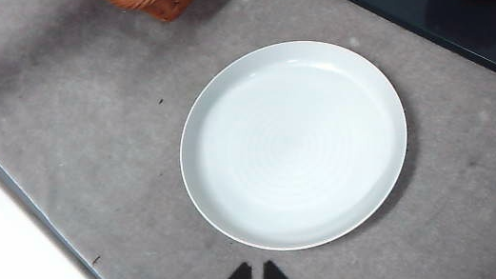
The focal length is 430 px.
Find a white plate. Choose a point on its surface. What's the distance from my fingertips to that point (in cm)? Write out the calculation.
Where the fingertips would meet: pixel (258, 276), depth ≈ 12.3 cm
White plate: pixel (292, 148), depth ≈ 36.1 cm
Ahead = object depth - fingertip depth = 36.1 - 12.3 = 23.8 cm
Right of the fingertips ≈ 3.1 cm
Down from the fingertips ≈ -5.1 cm
Total distance = √(ahead² + right² + down²) = √(23.8² + 3.1² + (-5.1)²) = 24.5 cm
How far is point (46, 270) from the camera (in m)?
0.385
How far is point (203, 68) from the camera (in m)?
0.418
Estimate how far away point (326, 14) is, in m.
0.403
